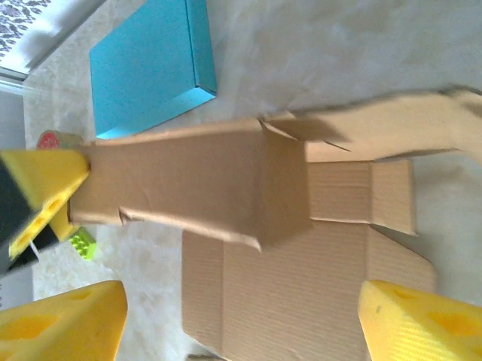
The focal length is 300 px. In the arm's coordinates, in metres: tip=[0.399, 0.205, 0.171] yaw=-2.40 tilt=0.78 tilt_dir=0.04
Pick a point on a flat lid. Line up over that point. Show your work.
Flat lid: at (301, 294)
Where the gripper would land: (373, 233)
Error right in the picture ~ -0.059 m
Error up in the picture ~ -0.059 m
Picture right, in the arm's axes = (cos(yaw), sin(yaw)) = (cos(-2.40), sin(-2.40)) = (-0.737, -0.675)
Picture up, in the arm's axes = (-sin(yaw), cos(yaw)) = (0.675, -0.737)
Move = error right * picture right + error up * picture up = -0.059 * (-0.737, -0.675) + (-0.059) * (0.675, -0.737) = (0.004, 0.083) m
Goal = tip + move = (0.399, 0.205) + (0.004, 0.083) = (0.403, 0.288) m
Length of the move = sqrt(0.004**2 + 0.083**2) = 0.083 m
Lined up already (within 0.02 m)? 0.083 >= 0.02, so no
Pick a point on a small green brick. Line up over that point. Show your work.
Small green brick: at (83, 242)
Where the gripper would land: (373, 233)
Error right in the picture ~ -0.412 m
Error up in the picture ~ -0.047 m
Picture right, in the arm's axes = (cos(yaw), sin(yaw)) = (cos(-2.40), sin(-2.40)) = (-0.737, -0.675)
Picture up, in the arm's axes = (-sin(yaw), cos(yaw)) = (0.675, -0.737)
Move = error right * picture right + error up * picture up = -0.412 * (-0.737, -0.675) + (-0.047) * (0.675, -0.737) = (0.272, 0.313) m
Goal = tip + move = (0.399, 0.205) + (0.272, 0.313) = (0.671, 0.518) m
Length of the move = sqrt(0.272**2 + 0.313**2) = 0.415 m
Lined up already (within 0.02 m)? 0.415 >= 0.02, so no
